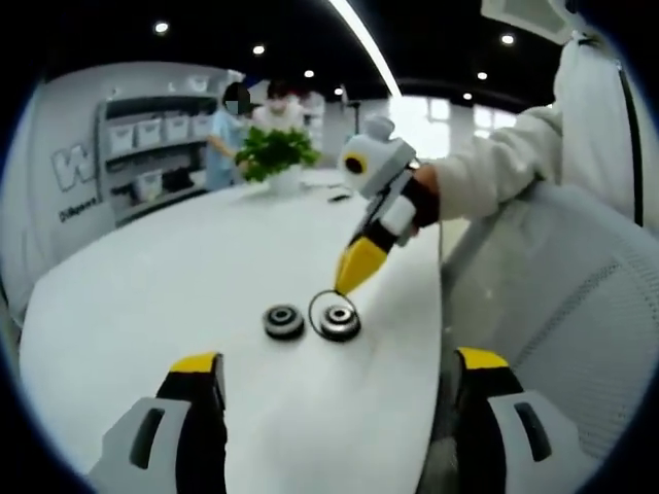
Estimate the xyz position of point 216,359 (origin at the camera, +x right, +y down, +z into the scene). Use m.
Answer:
(-0.058, 0.052, 0.087)

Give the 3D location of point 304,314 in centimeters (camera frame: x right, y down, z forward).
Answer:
(-3.5, 7.0, 24.5)

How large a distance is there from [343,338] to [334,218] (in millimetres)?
404

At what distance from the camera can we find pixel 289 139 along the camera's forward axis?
78.6 centimetres

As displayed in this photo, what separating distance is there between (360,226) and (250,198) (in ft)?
2.510

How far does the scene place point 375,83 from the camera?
371.8 cm

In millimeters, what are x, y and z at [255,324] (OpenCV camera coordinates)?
(-88, 80, 225)

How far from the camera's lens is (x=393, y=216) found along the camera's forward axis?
0.177 meters

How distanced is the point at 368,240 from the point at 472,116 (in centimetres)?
530.8

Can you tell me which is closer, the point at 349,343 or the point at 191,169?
the point at 349,343

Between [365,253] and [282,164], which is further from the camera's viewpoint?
[282,164]

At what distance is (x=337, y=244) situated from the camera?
1.380 ft

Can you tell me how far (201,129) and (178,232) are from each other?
197.4 cm

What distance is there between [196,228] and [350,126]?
474.4 cm

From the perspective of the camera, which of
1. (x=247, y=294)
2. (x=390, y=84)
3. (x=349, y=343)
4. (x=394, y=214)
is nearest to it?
(x=394, y=214)

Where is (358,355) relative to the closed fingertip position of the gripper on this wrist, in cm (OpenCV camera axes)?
(1.9, 3.8, 7.5)

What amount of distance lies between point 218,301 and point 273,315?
0.343 ft

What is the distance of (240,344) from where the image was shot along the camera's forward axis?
19.8 cm

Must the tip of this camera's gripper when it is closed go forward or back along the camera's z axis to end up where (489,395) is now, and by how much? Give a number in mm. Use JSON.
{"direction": "back", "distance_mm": 61}

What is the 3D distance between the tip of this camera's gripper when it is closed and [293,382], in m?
0.081

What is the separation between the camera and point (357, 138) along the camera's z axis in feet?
0.684

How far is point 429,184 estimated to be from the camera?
21.3 cm

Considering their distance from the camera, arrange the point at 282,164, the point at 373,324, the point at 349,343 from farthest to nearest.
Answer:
1. the point at 282,164
2. the point at 373,324
3. the point at 349,343

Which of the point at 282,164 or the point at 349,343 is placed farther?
the point at 282,164

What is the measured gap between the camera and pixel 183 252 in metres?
0.392

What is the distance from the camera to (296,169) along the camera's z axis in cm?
86.5

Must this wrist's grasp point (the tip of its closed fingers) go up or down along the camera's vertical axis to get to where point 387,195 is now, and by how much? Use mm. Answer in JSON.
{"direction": "up", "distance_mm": 121}
